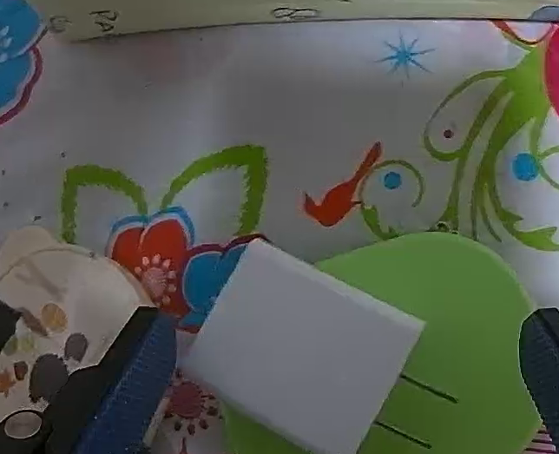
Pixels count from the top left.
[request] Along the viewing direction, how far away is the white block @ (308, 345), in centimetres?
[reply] 11.7
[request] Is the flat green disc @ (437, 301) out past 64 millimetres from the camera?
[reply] Yes
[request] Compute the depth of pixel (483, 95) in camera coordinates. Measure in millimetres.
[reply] 158
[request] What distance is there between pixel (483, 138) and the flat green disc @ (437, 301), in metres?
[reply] 0.054
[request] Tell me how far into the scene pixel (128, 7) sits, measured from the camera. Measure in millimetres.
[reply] 168
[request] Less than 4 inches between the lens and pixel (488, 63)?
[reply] No
